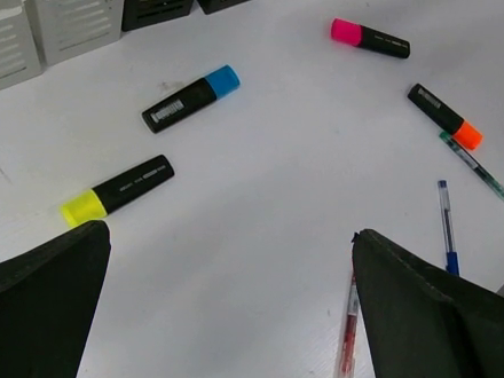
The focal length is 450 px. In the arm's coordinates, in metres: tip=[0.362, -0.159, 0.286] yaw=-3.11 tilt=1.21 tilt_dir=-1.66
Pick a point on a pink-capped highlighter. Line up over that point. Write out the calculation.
Pink-capped highlighter: at (354, 34)
Spot straight below the gripper: (145, 293)
Gap right in the picture ≈ 0.215 m
Gap up in the picture ≈ 0.301 m
Picture right, in the arm's axes = (cos(yaw), sin(yaw)) = (cos(-3.11), sin(-3.11)) = (-1.000, -0.032)
Picture up, in the arm's axes = (-sin(yaw), cos(yaw)) = (0.032, -1.000)
Move = gap right * picture right + gap up * picture up = 0.215 * (-1.000, -0.032) + 0.301 * (0.032, -1.000) = (-0.205, -0.308) m
Target = tip + move = (0.362, -0.159) + (-0.205, -0.308) = (0.157, -0.467) m
Distance to move = sqrt((-0.205)^2 + (-0.308)^2) = 0.370 m
Lined up already (within 0.02 m)? 0.370 >= 0.02, so no
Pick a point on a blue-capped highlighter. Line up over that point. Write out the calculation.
Blue-capped highlighter: at (204, 92)
Spot straight below the gripper: (145, 293)
Gap right in the picture ≈ 0.040 m
Gap up in the picture ≈ 0.196 m
Picture right, in the arm's axes = (cos(yaw), sin(yaw)) = (cos(-3.11), sin(-3.11)) = (-1.000, -0.032)
Picture up, in the arm's axes = (-sin(yaw), cos(yaw)) = (0.032, -1.000)
Move = gap right * picture right + gap up * picture up = 0.040 * (-1.000, -0.032) + 0.196 * (0.032, -1.000) = (-0.034, -0.197) m
Target = tip + move = (0.362, -0.159) + (-0.034, -0.197) = (0.328, -0.356) m
Distance to move = sqrt((-0.034)^2 + (-0.197)^2) = 0.200 m
Lined up already (within 0.02 m)? 0.200 >= 0.02, so no
